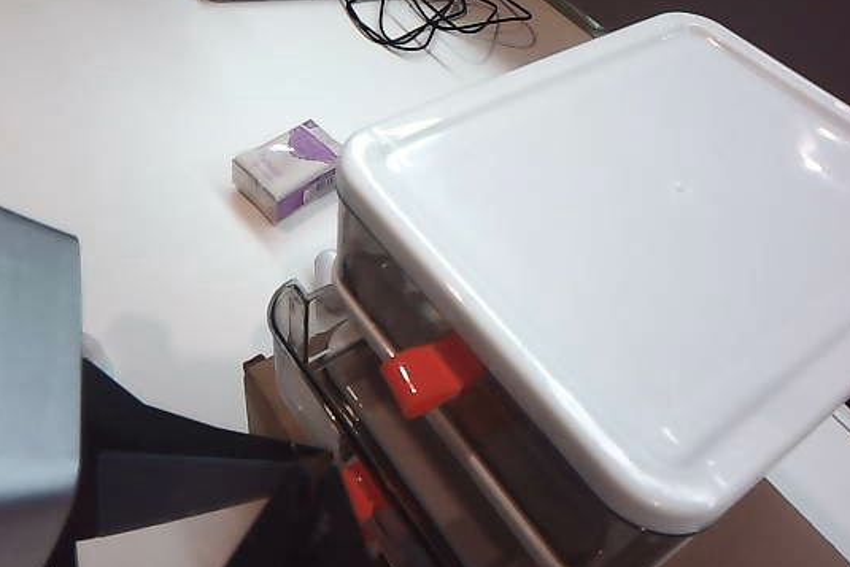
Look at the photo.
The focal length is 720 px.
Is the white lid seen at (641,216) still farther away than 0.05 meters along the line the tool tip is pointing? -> Yes
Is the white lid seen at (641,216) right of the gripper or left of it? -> Right
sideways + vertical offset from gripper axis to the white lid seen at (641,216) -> Right 0.078 meters, then down 0.024 meters
